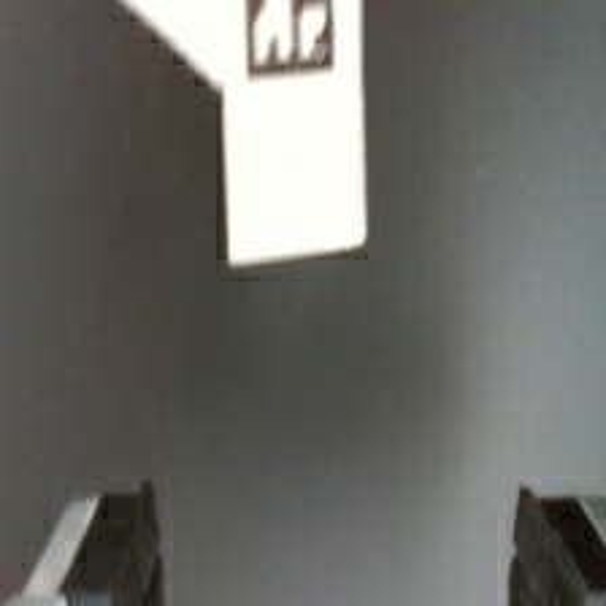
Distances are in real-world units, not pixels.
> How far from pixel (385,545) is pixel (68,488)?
9.3 cm
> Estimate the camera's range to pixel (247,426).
12.6 cm
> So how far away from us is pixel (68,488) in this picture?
12.4 cm
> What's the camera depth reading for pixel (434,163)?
12.8 cm
